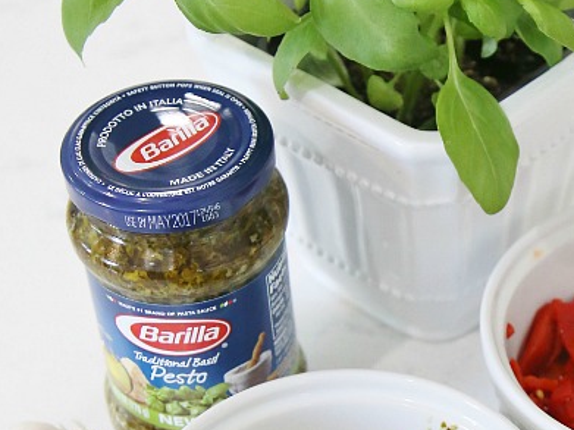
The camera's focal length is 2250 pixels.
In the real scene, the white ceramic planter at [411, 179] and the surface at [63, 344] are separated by 14 cm, point to point.
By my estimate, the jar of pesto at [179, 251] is 60 cm from the camera.
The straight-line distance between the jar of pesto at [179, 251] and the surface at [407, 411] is 8 cm.
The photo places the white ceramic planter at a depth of 63 cm.
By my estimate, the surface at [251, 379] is 64 cm from the camera.
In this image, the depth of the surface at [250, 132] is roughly 61 cm.
